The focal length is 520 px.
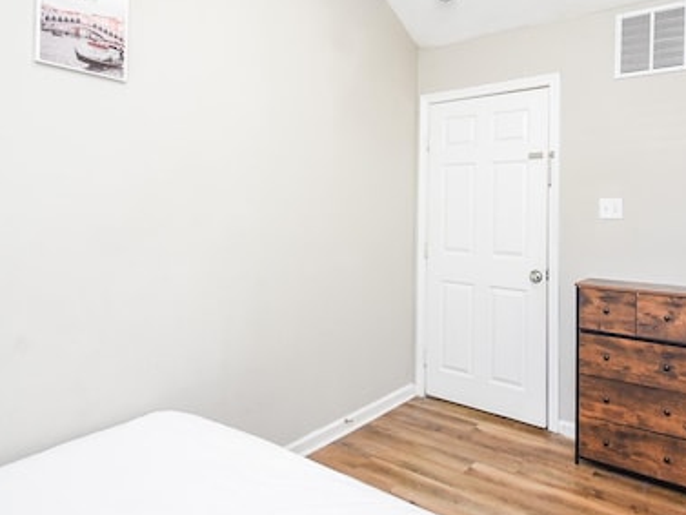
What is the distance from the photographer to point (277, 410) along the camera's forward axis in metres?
2.63

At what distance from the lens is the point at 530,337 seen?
10.4 feet

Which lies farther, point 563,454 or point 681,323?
point 563,454

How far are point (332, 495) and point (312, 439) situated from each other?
149 centimetres

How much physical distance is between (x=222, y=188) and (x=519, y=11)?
2078mm

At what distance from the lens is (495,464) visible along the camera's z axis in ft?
8.95

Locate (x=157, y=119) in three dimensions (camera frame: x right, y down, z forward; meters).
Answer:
(-0.73, -0.55, 2.01)

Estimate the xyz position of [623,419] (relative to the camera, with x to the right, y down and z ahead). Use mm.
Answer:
(1373, 780, 2547)

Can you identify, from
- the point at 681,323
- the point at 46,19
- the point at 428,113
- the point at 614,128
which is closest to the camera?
the point at 46,19

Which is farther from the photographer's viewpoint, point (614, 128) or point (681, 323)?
point (614, 128)

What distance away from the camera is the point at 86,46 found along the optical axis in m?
1.76

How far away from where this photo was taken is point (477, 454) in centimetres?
285

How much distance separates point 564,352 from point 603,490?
2.56ft

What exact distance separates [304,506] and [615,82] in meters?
2.67

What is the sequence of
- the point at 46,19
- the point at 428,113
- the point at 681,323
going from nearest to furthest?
the point at 46,19 → the point at 681,323 → the point at 428,113

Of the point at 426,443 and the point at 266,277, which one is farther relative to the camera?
the point at 426,443

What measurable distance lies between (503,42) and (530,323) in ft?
5.78

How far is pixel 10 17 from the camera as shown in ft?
5.17

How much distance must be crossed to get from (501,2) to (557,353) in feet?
6.95

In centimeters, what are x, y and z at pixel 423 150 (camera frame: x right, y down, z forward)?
(57, -76, 352)

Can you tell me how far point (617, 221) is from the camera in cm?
280

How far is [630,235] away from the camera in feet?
9.05

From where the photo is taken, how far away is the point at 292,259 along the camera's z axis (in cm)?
265
